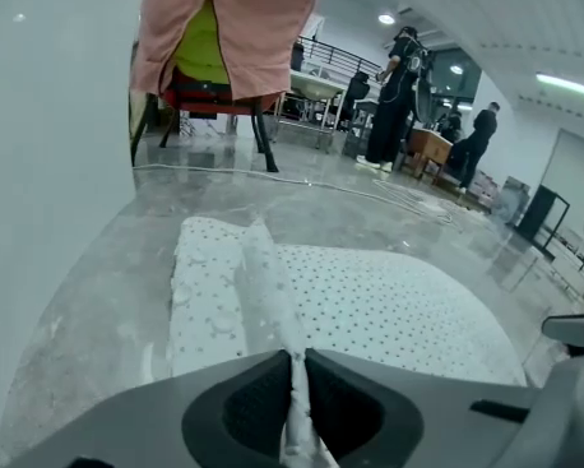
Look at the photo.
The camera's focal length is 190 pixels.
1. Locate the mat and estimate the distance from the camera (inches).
[381, 314], 8.4 in
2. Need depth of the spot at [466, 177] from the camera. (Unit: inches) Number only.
103.8
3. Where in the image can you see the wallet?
Can't see any wallet
